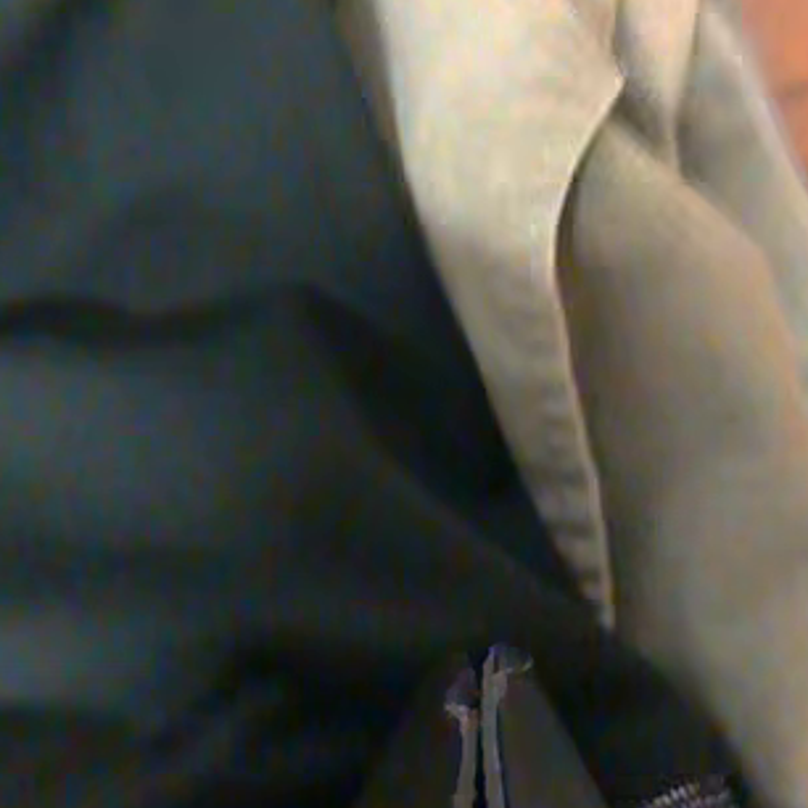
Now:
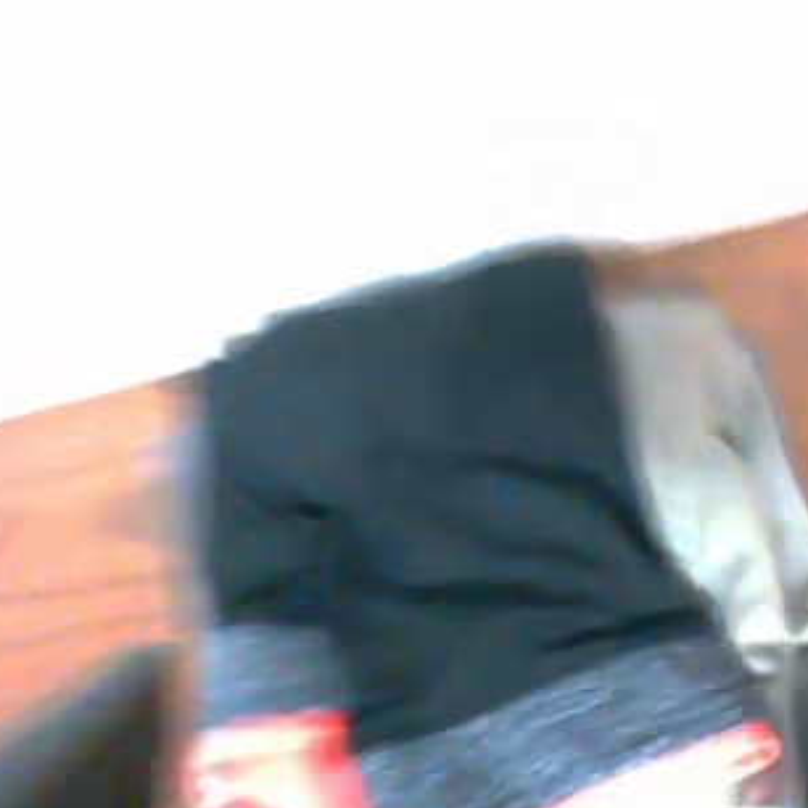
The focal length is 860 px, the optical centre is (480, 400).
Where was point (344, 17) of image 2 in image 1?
out of view
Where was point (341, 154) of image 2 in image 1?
out of view
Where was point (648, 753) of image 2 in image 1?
out of view
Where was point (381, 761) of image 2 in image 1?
out of view
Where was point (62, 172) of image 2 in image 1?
out of view
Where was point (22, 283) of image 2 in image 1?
out of view
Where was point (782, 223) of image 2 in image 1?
out of view
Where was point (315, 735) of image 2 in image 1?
out of view
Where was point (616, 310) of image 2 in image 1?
out of view
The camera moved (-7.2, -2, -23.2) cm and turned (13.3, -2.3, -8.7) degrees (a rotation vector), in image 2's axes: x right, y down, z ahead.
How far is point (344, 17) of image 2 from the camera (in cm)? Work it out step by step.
Match in image 1: out of view, so can't triangulate
Estimated depth ≈ 31.0 cm
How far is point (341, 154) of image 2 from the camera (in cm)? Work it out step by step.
Match in image 1: out of view, so can't triangulate
Estimated depth ≈ 36.7 cm
